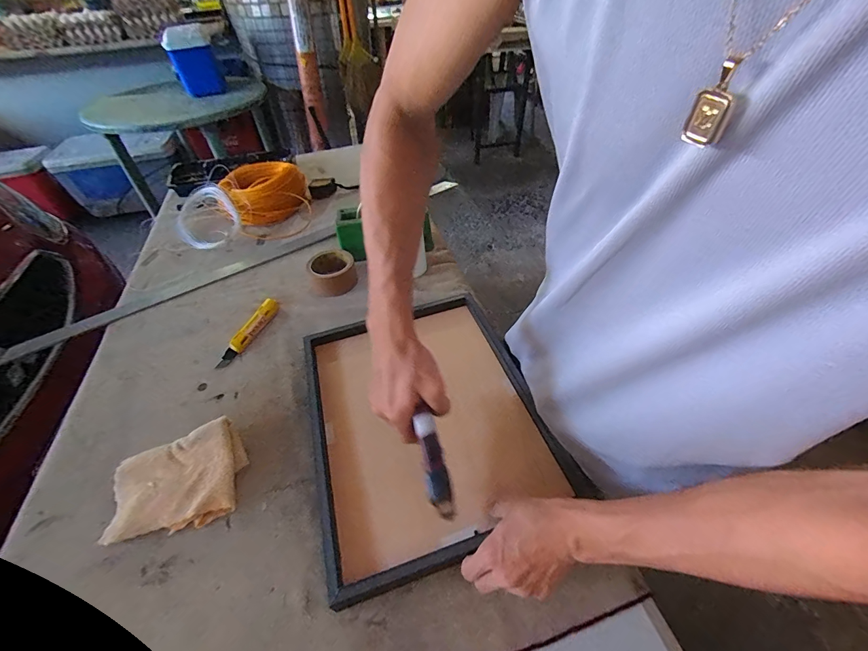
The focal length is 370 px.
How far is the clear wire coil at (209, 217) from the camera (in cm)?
94.9
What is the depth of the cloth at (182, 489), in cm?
48.1
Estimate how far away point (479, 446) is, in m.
0.524
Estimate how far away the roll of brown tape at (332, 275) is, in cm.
75.7
